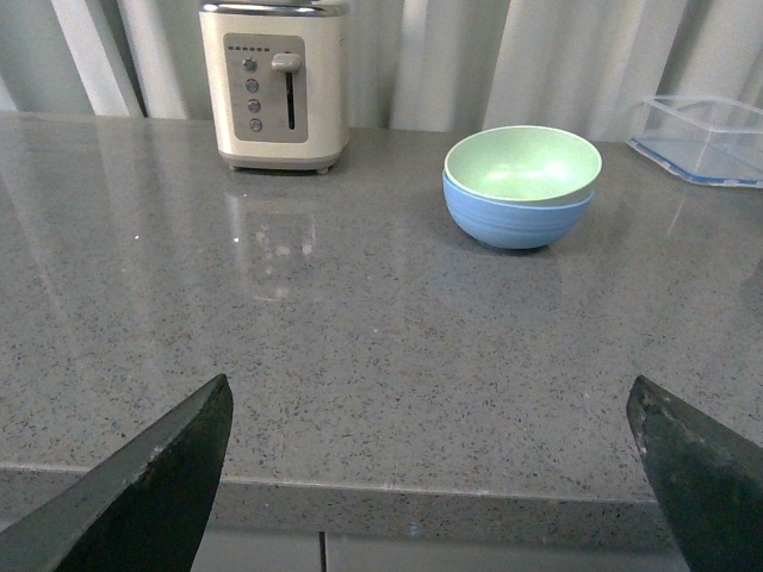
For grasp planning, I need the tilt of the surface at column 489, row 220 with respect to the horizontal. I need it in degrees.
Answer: 68 degrees
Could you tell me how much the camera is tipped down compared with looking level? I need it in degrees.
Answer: 31 degrees
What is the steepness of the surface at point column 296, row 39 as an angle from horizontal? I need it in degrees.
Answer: 87 degrees
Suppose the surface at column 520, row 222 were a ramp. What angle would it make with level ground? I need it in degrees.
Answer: 70 degrees
